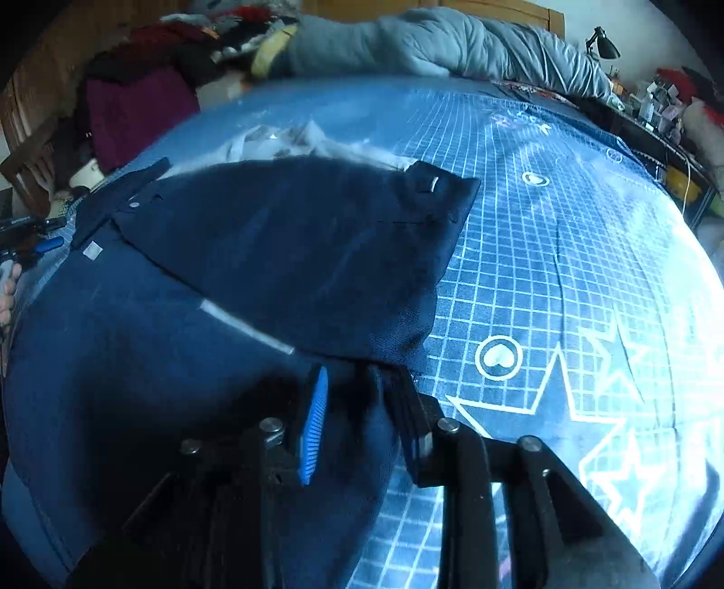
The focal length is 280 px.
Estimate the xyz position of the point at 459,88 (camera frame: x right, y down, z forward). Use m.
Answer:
(0.285, -0.625, 0.597)

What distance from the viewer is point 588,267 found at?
17.0 cm

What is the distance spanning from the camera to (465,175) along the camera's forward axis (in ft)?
0.879

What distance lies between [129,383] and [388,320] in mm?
176

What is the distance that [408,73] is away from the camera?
2.401 ft

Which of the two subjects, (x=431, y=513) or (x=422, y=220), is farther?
(x=422, y=220)

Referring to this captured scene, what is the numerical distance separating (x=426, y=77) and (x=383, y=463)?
1.072 meters

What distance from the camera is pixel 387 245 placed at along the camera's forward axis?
18.7cm

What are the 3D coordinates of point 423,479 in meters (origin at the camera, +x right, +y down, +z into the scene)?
(0.017, 0.049, 0.065)

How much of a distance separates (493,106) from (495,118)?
0.426 feet

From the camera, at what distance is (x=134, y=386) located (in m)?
0.132

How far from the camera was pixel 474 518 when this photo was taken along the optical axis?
0.042m

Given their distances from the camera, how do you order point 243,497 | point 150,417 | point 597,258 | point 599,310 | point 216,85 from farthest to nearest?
point 216,85 > point 597,258 > point 599,310 > point 150,417 > point 243,497

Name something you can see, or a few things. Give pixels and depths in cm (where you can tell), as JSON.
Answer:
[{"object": "blue grid-patterned bed cover", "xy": [565, 271], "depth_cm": 17.0}, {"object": "dark navy garment", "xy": [289, 253], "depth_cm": 19.1}, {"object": "grey quilt", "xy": [452, 45]}, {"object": "lamp", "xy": [602, 41]}]

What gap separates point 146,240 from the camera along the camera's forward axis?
0.735 ft

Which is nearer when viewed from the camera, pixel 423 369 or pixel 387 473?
pixel 387 473

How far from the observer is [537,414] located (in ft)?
0.379

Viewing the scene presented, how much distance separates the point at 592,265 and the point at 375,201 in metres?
0.196
